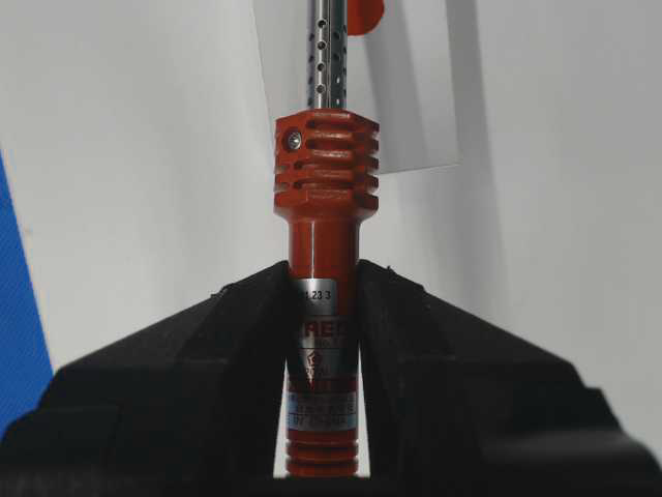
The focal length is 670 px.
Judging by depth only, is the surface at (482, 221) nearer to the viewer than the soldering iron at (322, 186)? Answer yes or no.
no
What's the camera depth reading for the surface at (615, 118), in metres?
0.214 m
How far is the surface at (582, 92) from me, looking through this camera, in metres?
0.212 m
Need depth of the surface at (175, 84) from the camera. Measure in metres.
0.207 m
